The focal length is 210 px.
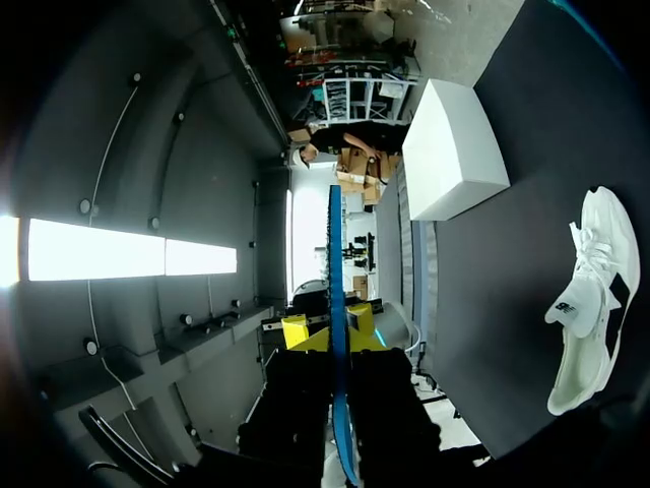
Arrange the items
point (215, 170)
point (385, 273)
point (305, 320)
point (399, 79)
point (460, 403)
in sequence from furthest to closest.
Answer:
1. point (215, 170)
2. point (399, 79)
3. point (385, 273)
4. point (460, 403)
5. point (305, 320)

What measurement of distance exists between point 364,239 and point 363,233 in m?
0.187

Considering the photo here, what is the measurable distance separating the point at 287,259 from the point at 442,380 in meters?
4.407

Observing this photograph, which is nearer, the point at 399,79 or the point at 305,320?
the point at 305,320

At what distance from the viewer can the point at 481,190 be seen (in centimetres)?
39.1

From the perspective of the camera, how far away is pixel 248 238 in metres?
4.409

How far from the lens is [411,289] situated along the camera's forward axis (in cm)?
120.3

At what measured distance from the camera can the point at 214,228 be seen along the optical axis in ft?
10.702

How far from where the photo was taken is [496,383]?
0.349 meters

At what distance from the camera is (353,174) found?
2.178 m

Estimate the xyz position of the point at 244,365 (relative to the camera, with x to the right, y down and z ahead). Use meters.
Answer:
(-2.022, 2.427, 3.696)

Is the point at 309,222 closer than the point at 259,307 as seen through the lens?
No

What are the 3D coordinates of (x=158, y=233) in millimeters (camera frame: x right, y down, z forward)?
(-2303, -214, 1979)

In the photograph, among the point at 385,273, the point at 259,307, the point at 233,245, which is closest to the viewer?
the point at 385,273

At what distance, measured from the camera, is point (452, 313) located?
26.19 inches

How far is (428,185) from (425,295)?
2.021 feet

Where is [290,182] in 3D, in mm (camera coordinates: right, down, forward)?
(-1203, -1654, 4941)

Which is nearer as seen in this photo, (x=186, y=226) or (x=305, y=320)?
(x=305, y=320)

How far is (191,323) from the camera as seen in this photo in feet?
7.875

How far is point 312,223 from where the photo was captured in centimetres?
482.4

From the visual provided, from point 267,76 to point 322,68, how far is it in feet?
3.350

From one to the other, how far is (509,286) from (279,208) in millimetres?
4909

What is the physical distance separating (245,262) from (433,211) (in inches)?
172.02
